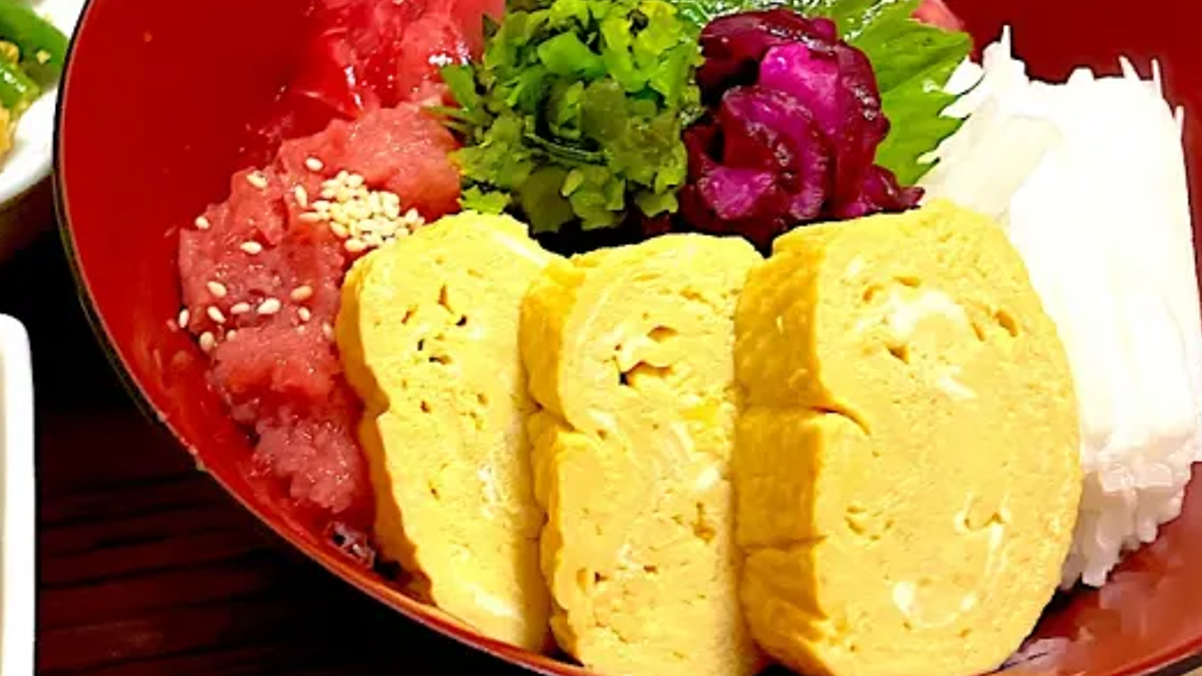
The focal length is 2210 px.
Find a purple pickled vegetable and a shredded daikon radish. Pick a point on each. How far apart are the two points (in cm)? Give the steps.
Purple pickled vegetable: pixel (785, 130), depth ≈ 29.4 cm
Shredded daikon radish: pixel (1099, 271), depth ≈ 29.4 cm
Offset across the image ≈ 4.6 cm
Depth offset = 29.4 - 29.4 = 0.0 cm
Straight-line distance = sqrt(offset across the image^2 + depth offset^2) = sqrt(4.6^2 + 0.0^2) = 4.6 cm
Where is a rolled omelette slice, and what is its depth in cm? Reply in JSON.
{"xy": [898, 448], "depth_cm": 25.7}
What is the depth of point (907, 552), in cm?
25.8
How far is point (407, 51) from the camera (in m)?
0.321
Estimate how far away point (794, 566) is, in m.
0.254
